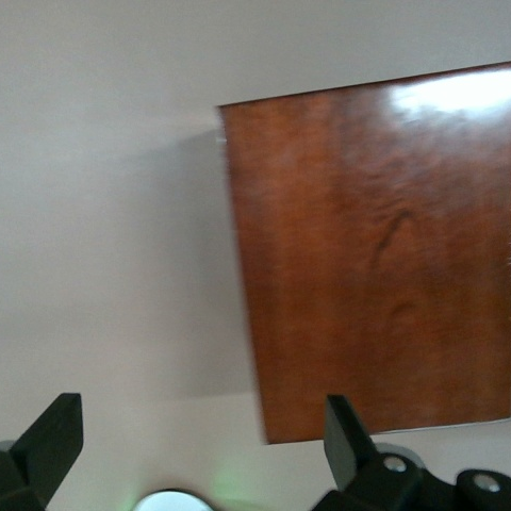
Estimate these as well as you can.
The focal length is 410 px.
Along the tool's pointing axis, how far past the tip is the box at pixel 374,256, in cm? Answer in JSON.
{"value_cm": 22.5}

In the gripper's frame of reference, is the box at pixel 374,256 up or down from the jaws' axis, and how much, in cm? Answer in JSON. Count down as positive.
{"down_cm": -4.7}

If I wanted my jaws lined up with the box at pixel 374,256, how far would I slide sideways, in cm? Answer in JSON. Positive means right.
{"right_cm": 14.5}

